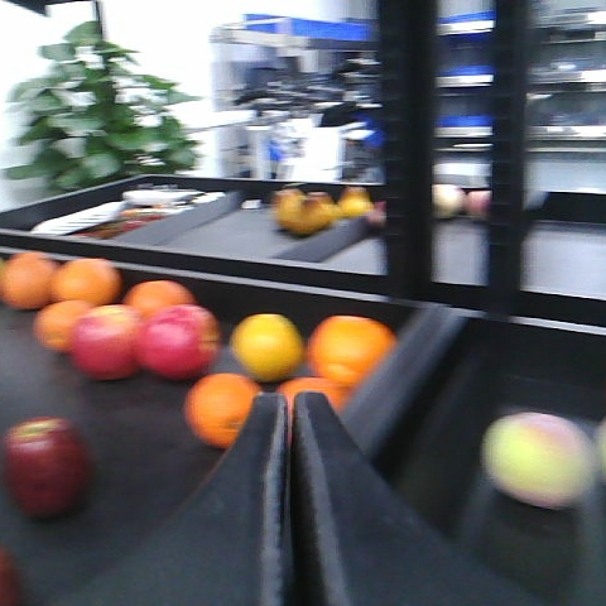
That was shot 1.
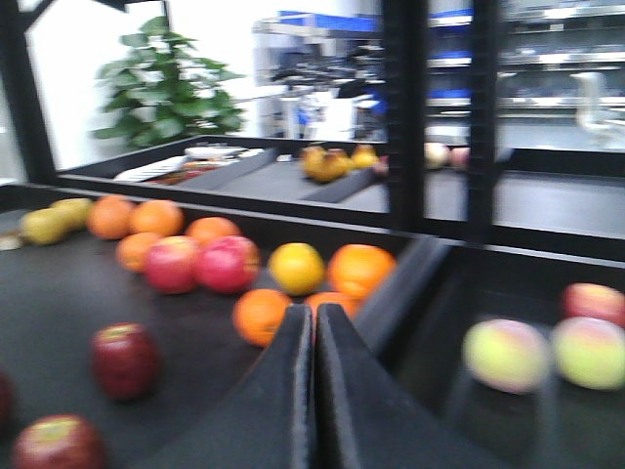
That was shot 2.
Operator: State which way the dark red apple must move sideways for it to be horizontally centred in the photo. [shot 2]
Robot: Right
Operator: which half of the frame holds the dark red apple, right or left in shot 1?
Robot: Left
